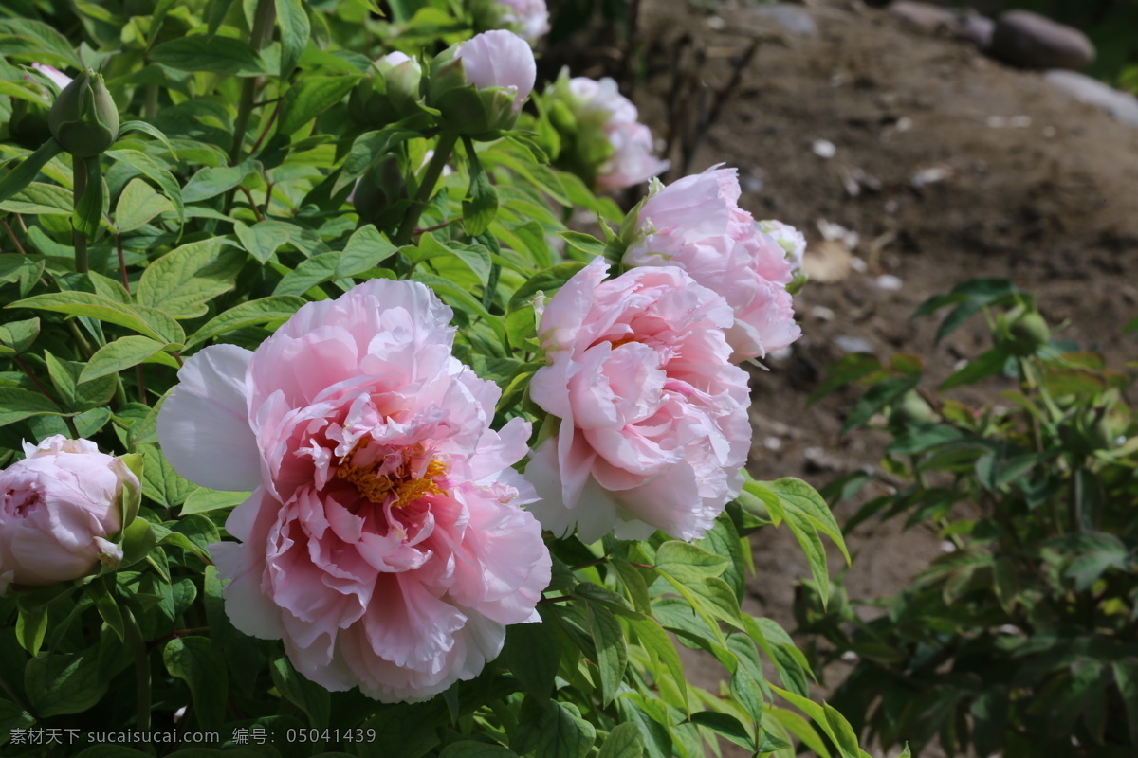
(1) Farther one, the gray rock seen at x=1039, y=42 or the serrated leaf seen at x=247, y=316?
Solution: gray rock
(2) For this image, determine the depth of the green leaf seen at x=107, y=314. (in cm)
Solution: 70.6
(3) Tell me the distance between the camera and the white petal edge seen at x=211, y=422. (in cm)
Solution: 62.6
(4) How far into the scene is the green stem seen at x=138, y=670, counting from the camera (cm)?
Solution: 68.5
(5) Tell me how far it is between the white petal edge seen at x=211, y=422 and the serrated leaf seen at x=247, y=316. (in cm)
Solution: 10.3
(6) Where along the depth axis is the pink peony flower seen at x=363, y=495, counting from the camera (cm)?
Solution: 64.1
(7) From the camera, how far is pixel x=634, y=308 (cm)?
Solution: 67.8
